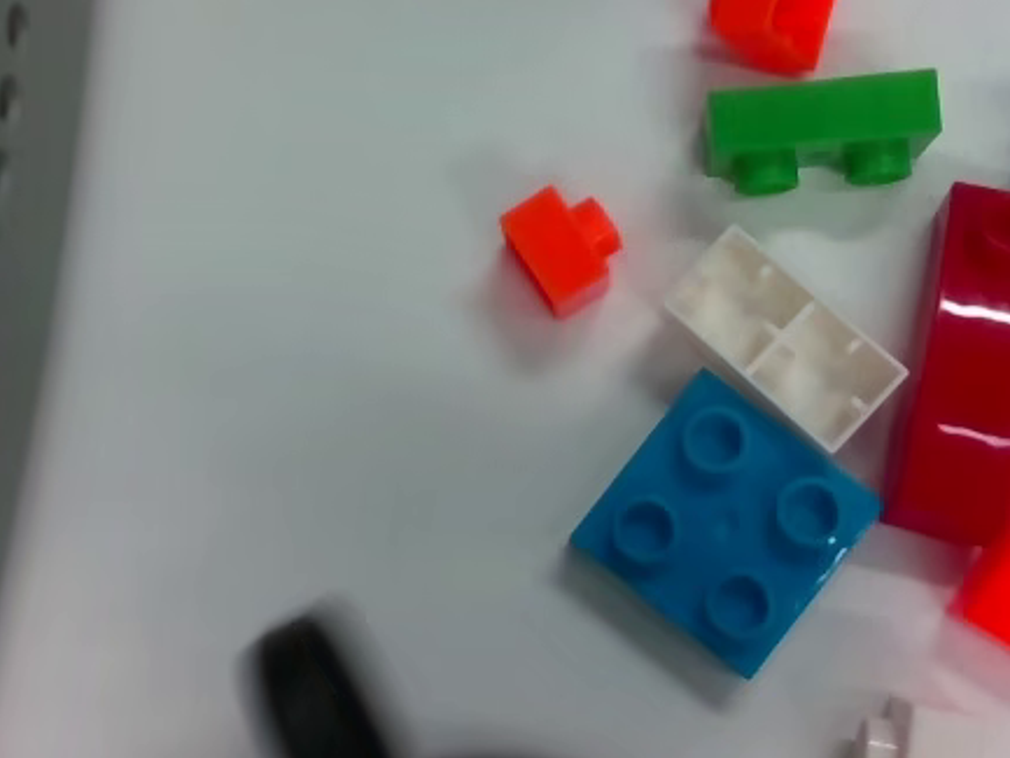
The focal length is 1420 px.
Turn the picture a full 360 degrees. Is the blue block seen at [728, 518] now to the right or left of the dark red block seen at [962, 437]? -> left
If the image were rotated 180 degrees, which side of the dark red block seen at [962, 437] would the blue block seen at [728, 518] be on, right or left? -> right
